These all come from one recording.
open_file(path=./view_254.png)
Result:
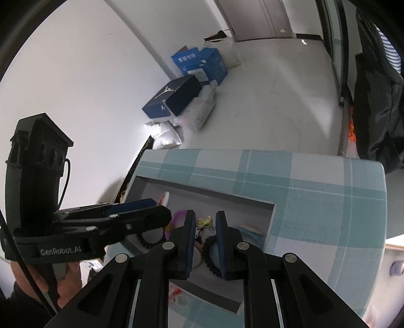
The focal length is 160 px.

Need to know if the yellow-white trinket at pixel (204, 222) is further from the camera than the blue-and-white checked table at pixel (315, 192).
No
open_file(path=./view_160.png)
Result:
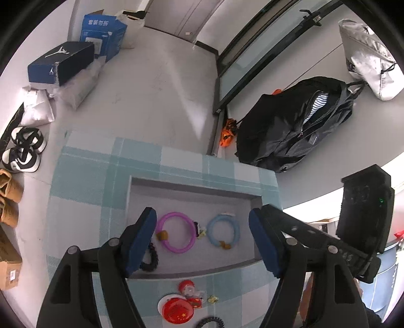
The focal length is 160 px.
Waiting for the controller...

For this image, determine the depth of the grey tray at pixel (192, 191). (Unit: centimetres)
18.5
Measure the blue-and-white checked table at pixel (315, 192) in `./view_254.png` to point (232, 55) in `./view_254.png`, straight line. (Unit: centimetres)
140.8
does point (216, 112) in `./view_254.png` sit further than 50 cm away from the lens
Yes
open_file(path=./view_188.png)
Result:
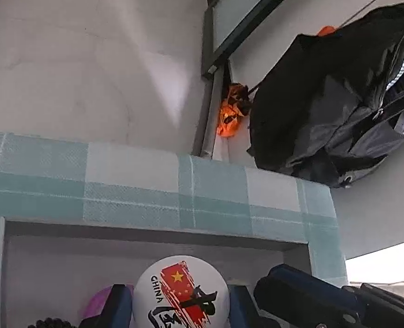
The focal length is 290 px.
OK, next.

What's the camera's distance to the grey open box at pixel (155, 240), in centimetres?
14.0
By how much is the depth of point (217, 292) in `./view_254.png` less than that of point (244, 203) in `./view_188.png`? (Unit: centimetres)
10.5
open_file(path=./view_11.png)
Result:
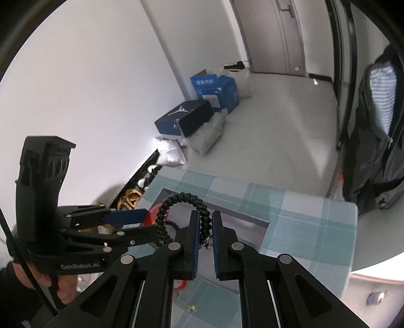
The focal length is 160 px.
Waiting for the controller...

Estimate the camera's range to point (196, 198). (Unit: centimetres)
13.0
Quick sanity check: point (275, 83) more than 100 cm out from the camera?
Yes
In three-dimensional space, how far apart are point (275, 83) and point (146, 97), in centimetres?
144.3
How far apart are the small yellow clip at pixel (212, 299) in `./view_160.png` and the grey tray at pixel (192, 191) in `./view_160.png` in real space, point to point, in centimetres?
16.8
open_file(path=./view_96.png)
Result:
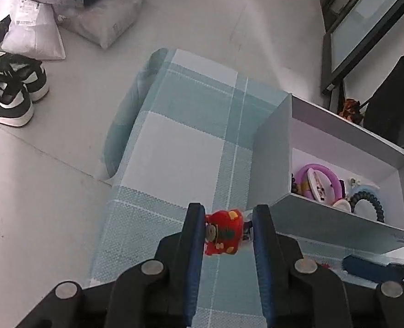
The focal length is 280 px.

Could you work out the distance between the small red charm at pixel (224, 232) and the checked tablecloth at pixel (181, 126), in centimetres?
14.7
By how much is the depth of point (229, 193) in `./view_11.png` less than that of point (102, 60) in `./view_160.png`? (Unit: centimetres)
39.8
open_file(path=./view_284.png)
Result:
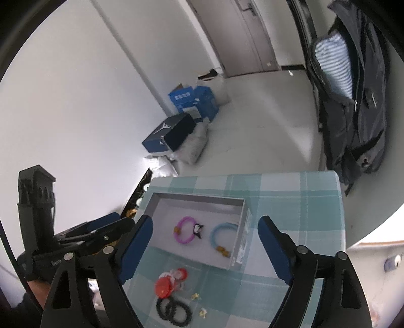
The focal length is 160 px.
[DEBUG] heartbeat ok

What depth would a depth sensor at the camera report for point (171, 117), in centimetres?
117.1
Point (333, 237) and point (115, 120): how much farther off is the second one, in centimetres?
72.2
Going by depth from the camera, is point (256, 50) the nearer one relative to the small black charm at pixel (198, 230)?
No
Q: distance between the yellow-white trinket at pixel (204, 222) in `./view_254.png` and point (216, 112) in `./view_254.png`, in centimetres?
94.4
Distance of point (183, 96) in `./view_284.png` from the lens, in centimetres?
119.6
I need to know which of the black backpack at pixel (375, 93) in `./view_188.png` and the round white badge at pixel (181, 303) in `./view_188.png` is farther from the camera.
black backpack
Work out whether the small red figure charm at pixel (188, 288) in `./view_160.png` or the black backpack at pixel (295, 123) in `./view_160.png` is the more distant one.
black backpack
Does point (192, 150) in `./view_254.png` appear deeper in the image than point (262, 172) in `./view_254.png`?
Yes
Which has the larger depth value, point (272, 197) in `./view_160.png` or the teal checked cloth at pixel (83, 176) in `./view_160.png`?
point (272, 197) in `./view_160.png`
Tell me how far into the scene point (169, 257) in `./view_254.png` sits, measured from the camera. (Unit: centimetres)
7.1
